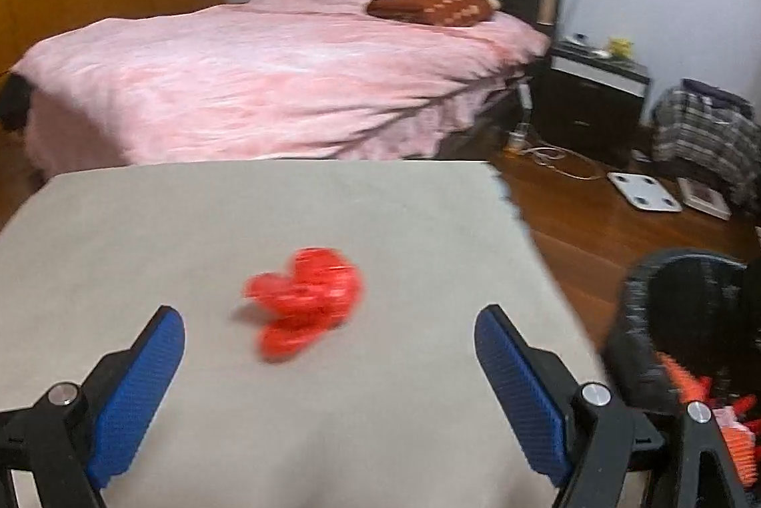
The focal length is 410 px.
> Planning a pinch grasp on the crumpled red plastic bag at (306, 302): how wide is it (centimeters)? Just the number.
4.9
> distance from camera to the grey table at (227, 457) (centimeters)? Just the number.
19.2
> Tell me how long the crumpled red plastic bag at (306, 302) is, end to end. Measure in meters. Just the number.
0.075
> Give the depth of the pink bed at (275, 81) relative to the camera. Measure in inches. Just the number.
29.1
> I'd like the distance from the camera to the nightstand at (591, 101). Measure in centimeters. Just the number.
155.3
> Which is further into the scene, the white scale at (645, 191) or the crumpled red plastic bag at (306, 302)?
white scale
